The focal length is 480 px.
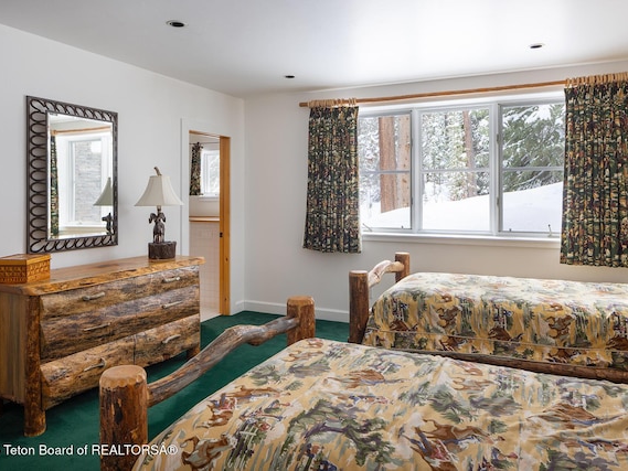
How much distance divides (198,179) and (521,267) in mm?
3763

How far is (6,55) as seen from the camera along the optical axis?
3.05m

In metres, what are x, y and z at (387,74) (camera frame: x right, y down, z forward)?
(0.68, -1.47, 4.37)

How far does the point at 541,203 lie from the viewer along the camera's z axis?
14.2ft

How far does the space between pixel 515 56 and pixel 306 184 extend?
7.56 feet

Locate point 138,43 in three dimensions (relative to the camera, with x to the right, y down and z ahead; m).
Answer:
(-1.26, -1.38, 3.43)

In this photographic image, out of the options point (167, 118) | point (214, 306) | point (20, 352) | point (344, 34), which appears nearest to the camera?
point (20, 352)

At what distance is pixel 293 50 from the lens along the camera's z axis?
143 inches

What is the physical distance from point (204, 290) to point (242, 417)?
4.47m

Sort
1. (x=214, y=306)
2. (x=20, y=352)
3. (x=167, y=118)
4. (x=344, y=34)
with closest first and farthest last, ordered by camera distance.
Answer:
(x=20, y=352) < (x=344, y=34) < (x=167, y=118) < (x=214, y=306)

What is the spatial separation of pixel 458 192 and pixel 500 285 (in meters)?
1.41

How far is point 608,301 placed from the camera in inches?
115

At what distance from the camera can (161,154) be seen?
433 centimetres

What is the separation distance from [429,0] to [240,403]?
2424mm

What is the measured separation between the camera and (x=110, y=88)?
380 centimetres

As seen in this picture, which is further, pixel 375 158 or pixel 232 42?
pixel 375 158

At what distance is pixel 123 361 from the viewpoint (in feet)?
10.4

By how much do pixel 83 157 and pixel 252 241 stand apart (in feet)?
7.41

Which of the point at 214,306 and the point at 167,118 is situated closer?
the point at 167,118

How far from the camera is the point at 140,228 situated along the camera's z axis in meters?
4.14

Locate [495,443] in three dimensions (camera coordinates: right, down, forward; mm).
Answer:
(458, 528, 1210)

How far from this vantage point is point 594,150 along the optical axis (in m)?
3.91
